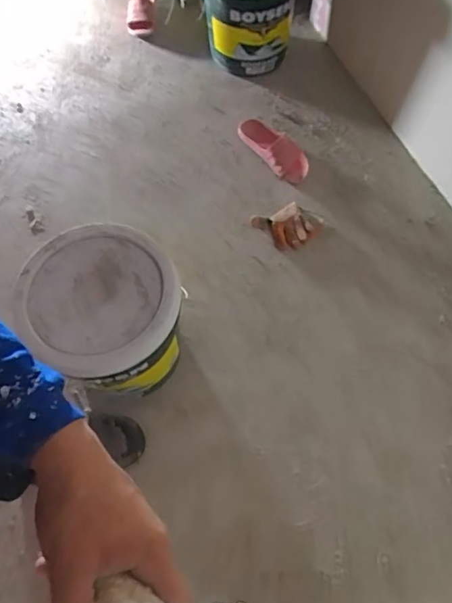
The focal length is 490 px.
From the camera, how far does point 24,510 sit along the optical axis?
1079mm

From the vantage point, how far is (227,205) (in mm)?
1399

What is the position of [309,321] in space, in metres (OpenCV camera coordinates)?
(0.221, 0.052, 1.293)

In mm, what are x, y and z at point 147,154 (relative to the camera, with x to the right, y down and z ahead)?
(-242, -457, 1517)

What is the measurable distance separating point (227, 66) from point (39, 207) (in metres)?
0.76

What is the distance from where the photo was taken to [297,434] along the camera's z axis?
1146 millimetres

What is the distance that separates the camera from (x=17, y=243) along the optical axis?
4.479 feet

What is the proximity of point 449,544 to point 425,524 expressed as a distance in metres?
0.06

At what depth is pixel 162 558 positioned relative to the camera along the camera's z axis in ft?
0.99

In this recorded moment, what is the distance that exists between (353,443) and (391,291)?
431 mm

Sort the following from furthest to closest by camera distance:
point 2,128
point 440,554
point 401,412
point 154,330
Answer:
point 2,128 > point 401,412 > point 440,554 > point 154,330

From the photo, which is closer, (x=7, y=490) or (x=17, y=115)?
(x=7, y=490)

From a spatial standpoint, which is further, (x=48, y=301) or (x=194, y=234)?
(x=194, y=234)

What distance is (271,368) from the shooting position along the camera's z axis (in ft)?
4.05

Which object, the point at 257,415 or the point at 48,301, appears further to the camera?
the point at 257,415

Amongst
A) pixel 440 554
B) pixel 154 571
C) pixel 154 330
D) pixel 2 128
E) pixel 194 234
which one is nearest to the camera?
pixel 154 571

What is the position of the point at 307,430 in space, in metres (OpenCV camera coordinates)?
(0.192, 0.301, 1.149)

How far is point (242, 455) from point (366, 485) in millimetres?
281

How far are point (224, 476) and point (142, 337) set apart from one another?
416 millimetres

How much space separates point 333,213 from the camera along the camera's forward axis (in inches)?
54.37

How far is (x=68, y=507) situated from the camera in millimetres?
306

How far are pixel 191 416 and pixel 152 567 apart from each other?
880 mm

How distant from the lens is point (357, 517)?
104.4 cm
